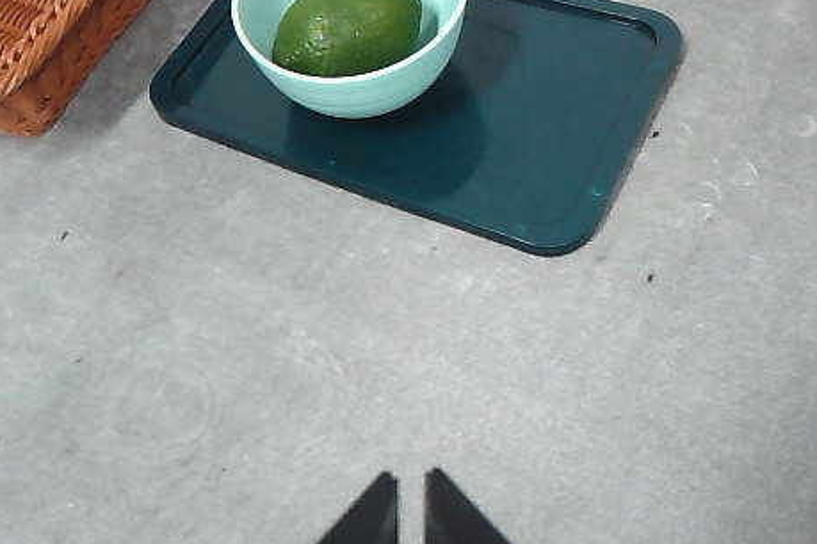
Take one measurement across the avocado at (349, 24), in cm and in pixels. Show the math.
Real size ≈ 7.0 cm
Edge pixels: (280, 24), (419, 24)
Size in the image = 419 − 280 = 139 px
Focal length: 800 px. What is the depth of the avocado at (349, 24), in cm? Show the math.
Distance from the camera = focal length × real size / size in the image = 800 × 7.0 / 139 = 40.3 cm
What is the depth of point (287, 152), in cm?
43.0
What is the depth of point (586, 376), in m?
0.354
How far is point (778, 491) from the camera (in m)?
0.322
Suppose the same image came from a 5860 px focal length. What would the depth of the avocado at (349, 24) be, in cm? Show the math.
Distance from the camera = focal length × real size / size in the image = 5860 × 7.0 / 139 = 295.1 cm
